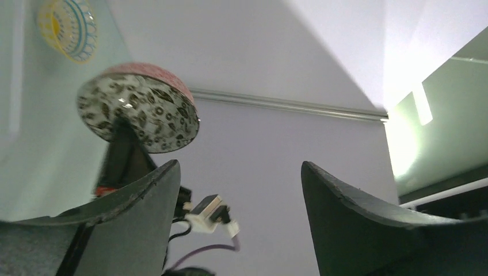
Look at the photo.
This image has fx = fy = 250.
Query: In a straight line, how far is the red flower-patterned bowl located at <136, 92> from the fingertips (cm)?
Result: about 15.3 cm
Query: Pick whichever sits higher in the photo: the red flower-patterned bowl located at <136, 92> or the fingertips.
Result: the red flower-patterned bowl located at <136, 92>
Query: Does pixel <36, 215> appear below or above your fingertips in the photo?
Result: below
